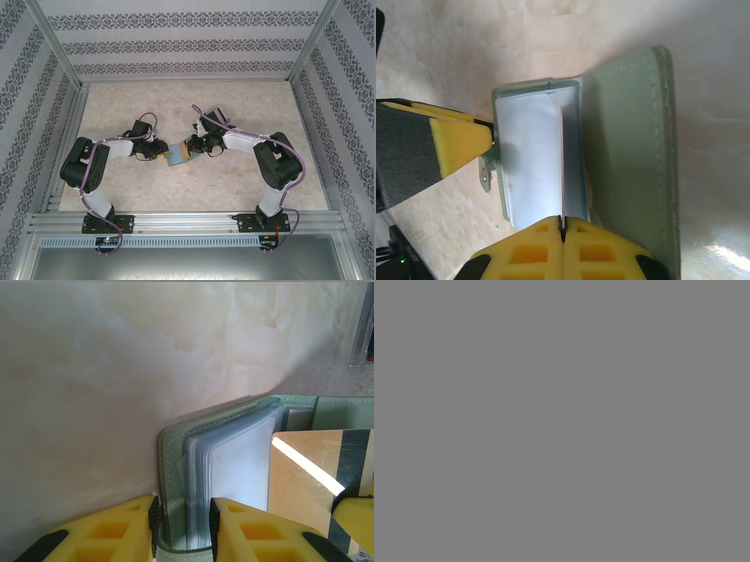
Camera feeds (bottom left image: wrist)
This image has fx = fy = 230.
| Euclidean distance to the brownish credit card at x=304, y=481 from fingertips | 3.0 inches. |
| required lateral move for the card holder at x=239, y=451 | Right. |
